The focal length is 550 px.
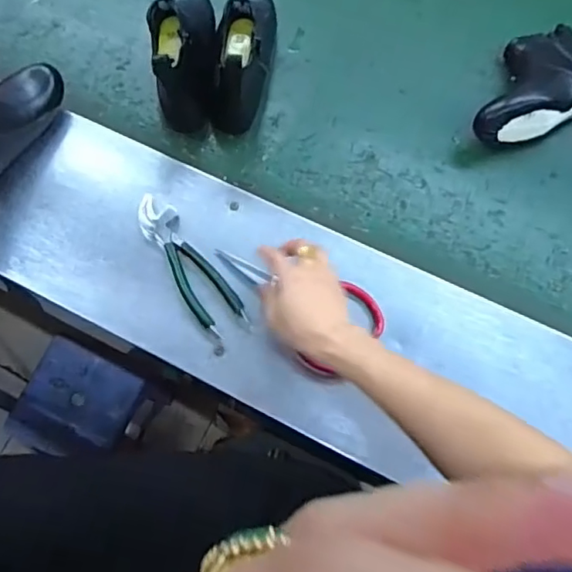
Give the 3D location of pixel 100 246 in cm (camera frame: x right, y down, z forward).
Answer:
(-22.4, -4.8, 64.9)

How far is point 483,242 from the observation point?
719 mm

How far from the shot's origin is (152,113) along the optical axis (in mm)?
754

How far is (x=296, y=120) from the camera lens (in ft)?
2.543

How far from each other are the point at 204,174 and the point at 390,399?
0.399 metres

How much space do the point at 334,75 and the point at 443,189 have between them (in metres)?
0.235

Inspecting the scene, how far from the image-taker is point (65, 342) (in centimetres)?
112.9

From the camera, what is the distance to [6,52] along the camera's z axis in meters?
0.782

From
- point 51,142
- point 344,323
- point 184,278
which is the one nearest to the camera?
point 344,323

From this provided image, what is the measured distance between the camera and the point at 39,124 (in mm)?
665

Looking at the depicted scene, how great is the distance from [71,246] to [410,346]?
0.411 m

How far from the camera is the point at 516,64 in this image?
79.8cm

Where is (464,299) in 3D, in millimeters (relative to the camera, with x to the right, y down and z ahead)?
(202, 14, 647)

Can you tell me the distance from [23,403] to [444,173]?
885 millimetres

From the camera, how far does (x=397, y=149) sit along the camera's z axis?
0.762 meters

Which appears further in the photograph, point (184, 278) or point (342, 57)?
point (342, 57)

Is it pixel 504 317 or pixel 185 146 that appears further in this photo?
pixel 185 146

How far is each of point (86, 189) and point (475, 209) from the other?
0.506 metres

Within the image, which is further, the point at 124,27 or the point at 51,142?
the point at 124,27

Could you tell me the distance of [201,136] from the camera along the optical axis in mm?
749

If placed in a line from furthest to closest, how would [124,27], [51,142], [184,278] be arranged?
[124,27] > [51,142] > [184,278]

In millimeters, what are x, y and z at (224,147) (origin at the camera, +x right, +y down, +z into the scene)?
(-85, -192, 746)

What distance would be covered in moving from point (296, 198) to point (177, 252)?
17.6 cm
